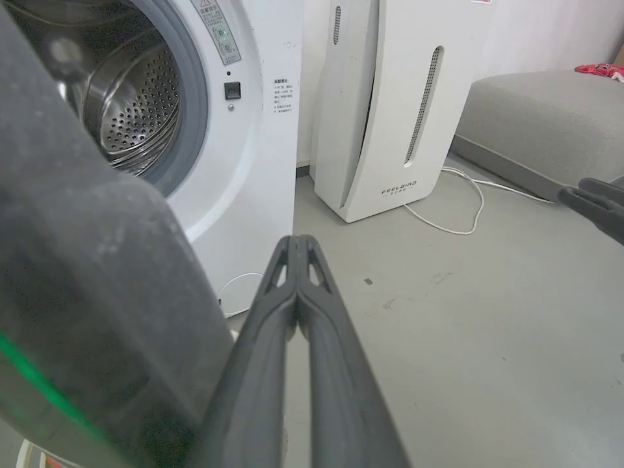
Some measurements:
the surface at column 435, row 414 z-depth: 58cm
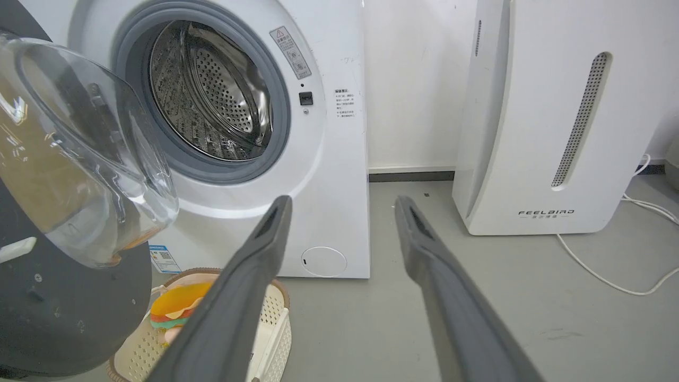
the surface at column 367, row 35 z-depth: 82cm
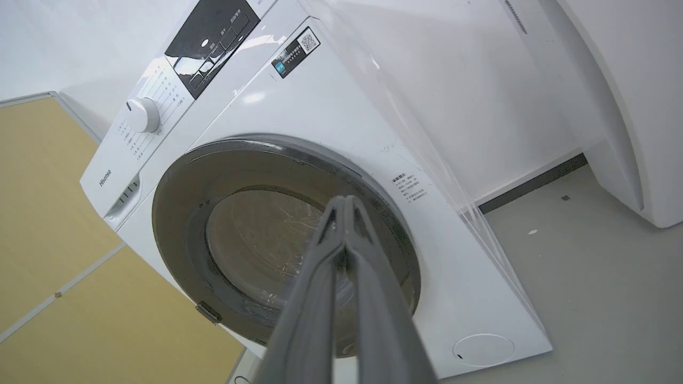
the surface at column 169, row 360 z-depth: 98cm
